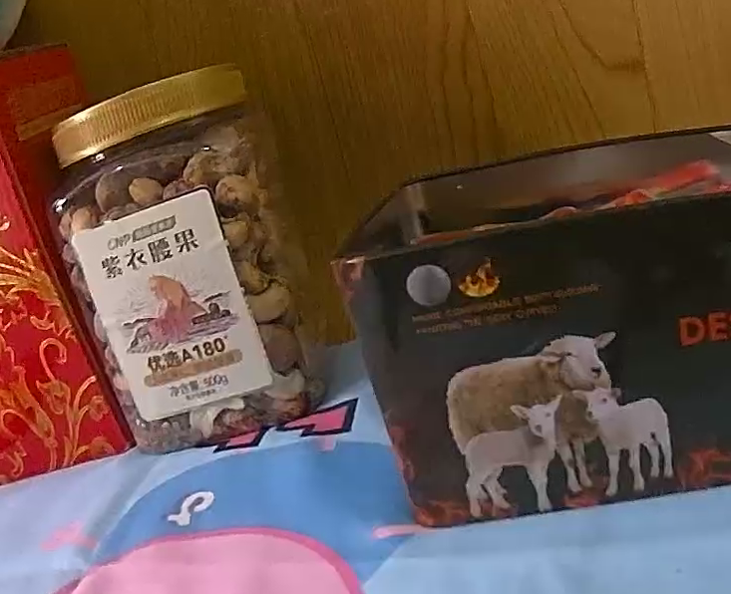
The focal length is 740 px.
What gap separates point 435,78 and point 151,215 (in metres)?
0.184

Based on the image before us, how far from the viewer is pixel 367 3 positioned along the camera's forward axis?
0.384 m

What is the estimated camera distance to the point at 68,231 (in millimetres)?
297

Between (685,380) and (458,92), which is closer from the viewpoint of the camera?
(685,380)

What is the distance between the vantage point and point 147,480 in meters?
0.294

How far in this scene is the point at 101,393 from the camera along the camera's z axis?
1.074ft

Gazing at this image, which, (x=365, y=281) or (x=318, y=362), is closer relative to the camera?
(x=365, y=281)

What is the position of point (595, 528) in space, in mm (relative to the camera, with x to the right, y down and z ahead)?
(62, 61, 184)

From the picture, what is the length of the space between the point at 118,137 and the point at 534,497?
0.212 metres

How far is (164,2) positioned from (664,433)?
353 millimetres

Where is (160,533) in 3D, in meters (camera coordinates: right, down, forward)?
(-0.075, 0.081, 0.248)

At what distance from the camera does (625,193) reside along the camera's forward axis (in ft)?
0.920

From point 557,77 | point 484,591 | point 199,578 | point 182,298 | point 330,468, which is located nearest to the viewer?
point 484,591

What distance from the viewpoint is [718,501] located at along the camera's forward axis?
17.9cm

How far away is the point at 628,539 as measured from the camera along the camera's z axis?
177mm

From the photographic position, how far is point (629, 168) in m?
0.279

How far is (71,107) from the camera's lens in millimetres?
354

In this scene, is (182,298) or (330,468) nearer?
(330,468)

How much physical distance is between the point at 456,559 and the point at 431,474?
0.025m

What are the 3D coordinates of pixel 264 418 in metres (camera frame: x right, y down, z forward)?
(-0.043, 0.050, 0.310)

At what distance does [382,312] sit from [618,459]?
75 mm

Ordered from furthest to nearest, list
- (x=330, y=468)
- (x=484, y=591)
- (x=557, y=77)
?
(x=557, y=77) > (x=330, y=468) > (x=484, y=591)

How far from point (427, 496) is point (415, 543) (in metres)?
0.014
